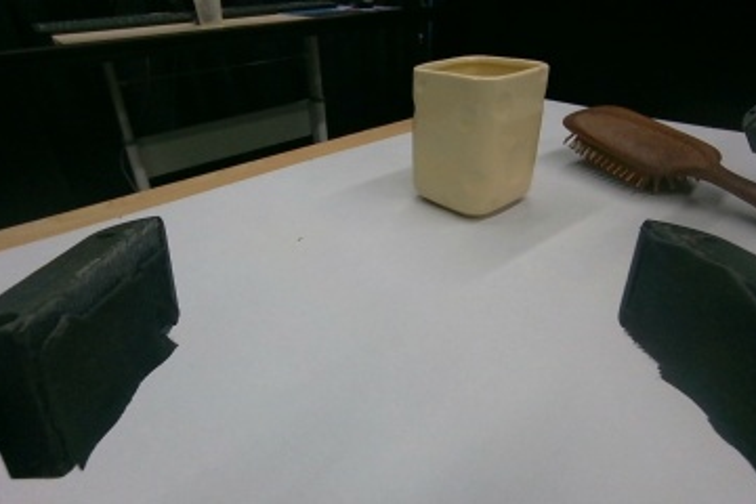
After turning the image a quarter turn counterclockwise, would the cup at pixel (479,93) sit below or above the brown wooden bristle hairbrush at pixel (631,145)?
Below.

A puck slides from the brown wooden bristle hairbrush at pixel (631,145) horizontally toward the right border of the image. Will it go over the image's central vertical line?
No.

